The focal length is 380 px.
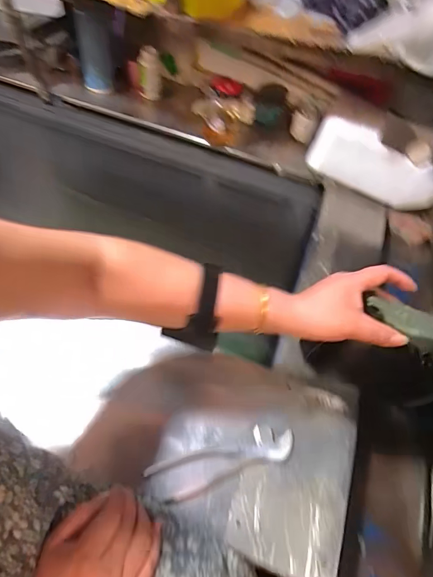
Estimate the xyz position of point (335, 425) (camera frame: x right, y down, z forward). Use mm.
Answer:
(162, 187, 526)

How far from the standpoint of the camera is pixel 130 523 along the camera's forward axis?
36.2cm

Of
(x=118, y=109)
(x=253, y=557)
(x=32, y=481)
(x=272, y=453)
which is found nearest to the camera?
(x=32, y=481)

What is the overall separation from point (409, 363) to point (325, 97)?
2.350ft

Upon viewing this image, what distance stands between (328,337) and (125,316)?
0.702 ft

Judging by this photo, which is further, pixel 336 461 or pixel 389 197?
pixel 389 197

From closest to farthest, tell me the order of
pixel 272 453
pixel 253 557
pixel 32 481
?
pixel 32 481 → pixel 253 557 → pixel 272 453

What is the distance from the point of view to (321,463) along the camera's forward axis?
496 mm

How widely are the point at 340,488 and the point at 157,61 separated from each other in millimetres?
936

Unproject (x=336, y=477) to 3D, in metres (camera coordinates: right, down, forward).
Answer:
(0.151, 0.239, 0.486)

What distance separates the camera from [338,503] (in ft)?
1.54

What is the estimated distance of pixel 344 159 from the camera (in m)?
0.81

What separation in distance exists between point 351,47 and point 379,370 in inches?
18.96

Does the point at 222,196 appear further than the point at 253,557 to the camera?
Yes

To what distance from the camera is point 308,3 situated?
668mm

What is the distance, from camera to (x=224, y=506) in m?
0.46

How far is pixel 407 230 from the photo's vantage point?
82.5 cm

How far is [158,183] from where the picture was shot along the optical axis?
2.648 ft

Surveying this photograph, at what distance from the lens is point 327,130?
30.44 inches

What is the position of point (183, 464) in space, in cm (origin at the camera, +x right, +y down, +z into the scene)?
(-4.1, 21.6, 46.8)

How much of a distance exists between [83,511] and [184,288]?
23.9cm

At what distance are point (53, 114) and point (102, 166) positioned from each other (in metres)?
0.21

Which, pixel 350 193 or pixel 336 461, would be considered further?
pixel 350 193
